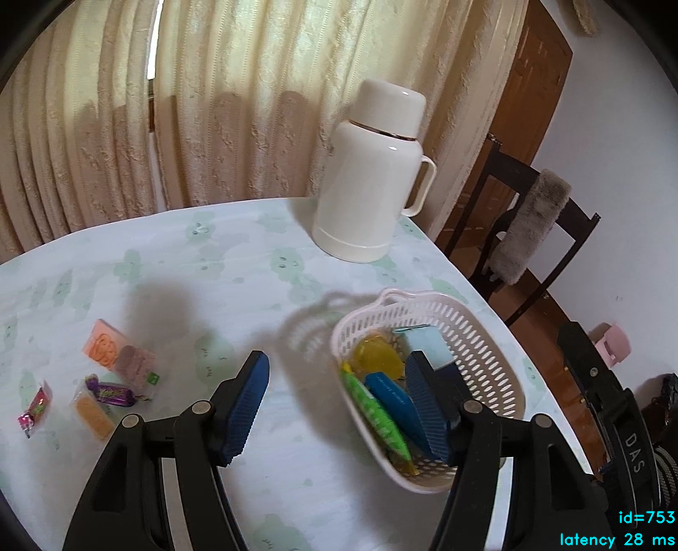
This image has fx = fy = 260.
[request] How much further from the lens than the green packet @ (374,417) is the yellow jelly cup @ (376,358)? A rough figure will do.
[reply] 8 centimetres.
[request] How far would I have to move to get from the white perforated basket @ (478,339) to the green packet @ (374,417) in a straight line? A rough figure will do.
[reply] 16 centimetres.
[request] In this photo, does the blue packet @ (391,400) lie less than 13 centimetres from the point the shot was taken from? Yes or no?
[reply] No.
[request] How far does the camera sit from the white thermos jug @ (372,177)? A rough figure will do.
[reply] 29 centimetres.
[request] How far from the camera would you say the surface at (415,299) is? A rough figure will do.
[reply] 25 centimetres.
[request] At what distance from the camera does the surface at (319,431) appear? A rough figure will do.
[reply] 21 centimetres.
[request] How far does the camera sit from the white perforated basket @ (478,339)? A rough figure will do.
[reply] 24 centimetres.
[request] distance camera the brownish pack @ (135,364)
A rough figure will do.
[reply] 19 centimetres.
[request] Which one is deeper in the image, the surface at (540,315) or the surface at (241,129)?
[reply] The surface at (540,315).
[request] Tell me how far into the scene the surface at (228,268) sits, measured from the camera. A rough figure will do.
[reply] 31 centimetres.
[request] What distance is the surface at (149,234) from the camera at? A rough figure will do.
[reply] 31 centimetres.
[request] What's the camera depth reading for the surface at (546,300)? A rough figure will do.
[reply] 166 centimetres.
